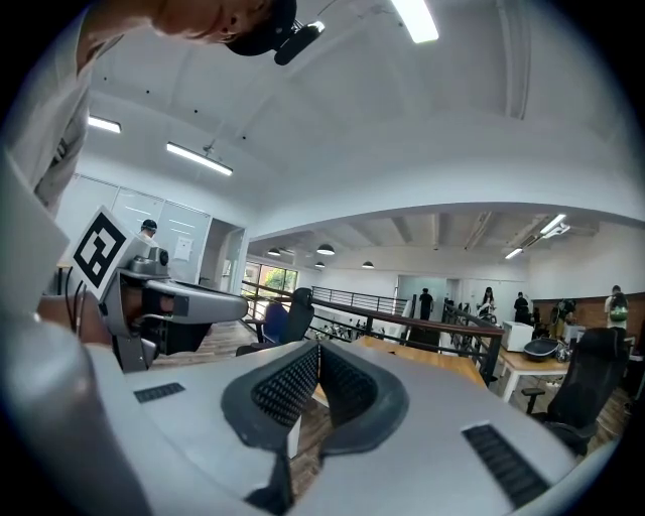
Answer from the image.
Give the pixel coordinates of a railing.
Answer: <423, 324>
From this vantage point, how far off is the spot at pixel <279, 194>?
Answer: about 10.6 ft
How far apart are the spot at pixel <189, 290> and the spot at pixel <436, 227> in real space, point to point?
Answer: about 18.3 ft
